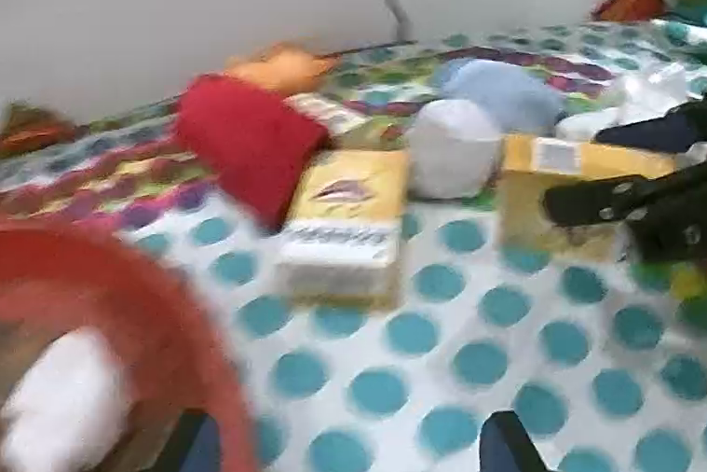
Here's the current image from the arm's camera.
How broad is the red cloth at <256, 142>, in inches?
About 2.2 in, judging by the image.
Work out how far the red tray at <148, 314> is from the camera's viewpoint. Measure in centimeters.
About 25.6 cm from the camera.
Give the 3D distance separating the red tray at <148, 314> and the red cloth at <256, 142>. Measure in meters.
Estimated: 0.107 m.
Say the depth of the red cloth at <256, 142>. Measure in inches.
That's 11.6 in.
